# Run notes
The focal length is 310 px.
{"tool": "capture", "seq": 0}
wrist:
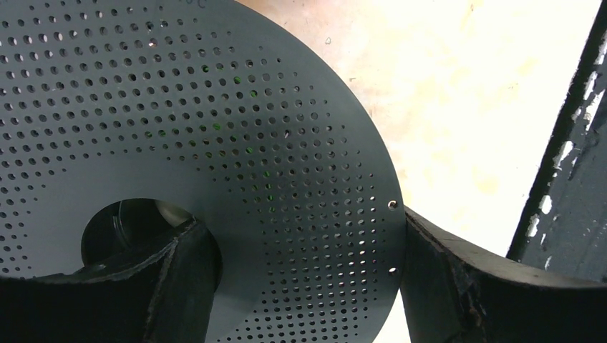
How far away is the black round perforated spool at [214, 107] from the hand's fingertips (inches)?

2.7

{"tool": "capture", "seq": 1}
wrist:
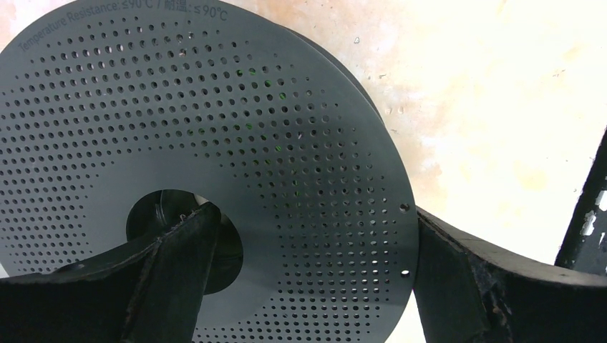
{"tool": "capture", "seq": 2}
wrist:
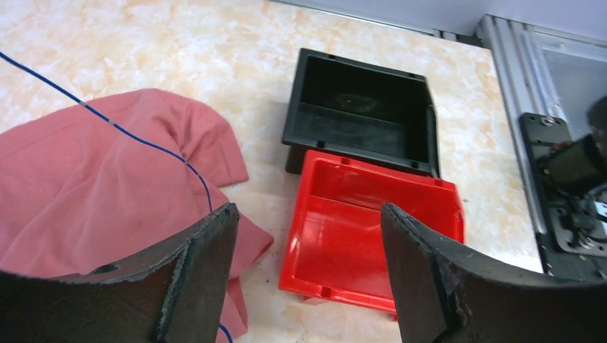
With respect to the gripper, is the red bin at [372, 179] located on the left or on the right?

right

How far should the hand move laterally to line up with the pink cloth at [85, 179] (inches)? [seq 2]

8.5 left

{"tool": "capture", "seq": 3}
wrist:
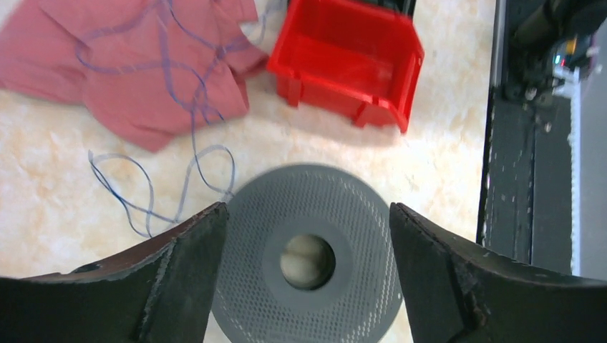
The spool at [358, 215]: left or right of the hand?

right

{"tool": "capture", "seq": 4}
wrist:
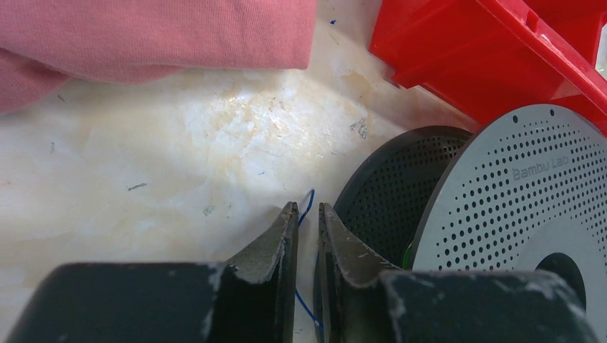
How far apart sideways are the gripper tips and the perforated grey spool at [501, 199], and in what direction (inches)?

3.2 right

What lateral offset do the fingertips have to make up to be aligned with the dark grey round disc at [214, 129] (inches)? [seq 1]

1.3 left

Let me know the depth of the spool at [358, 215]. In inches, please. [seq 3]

12.5

